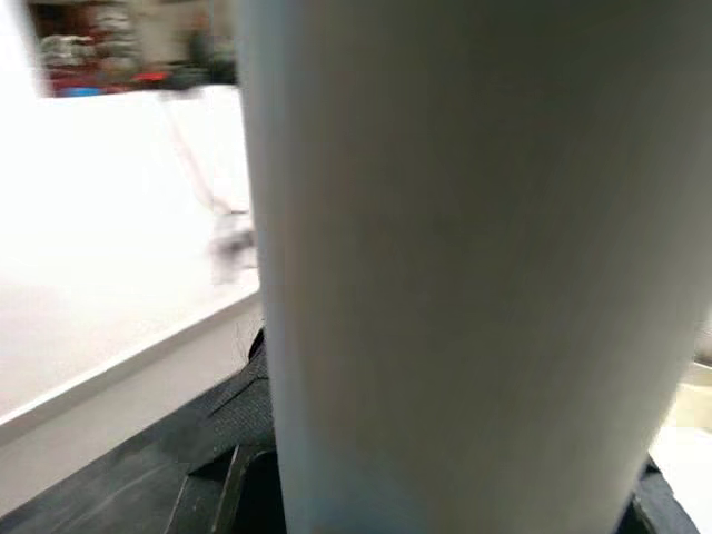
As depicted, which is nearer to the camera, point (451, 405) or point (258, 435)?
point (451, 405)

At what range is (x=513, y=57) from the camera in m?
0.036

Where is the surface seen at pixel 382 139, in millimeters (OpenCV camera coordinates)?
(2, -10, 39)

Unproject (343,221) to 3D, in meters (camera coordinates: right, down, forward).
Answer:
(-0.001, -0.003, 0.043)

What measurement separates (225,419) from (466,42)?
0.222 ft

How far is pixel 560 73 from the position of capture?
0.036 meters

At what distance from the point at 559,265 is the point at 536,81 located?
0.017 metres

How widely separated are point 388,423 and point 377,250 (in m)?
0.022

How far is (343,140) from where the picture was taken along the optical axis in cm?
4.0

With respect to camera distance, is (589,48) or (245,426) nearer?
(589,48)

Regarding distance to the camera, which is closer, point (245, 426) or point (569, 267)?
point (569, 267)

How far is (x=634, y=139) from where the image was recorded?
0.124 ft

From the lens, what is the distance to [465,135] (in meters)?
0.038

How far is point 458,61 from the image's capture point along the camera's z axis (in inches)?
1.43

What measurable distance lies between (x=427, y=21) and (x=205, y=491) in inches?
2.59

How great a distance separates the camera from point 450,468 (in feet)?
0.176

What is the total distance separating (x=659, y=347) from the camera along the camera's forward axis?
0.048 metres

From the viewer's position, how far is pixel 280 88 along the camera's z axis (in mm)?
41

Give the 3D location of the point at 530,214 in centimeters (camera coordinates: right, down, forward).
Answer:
(1.5, -0.4, 4.0)
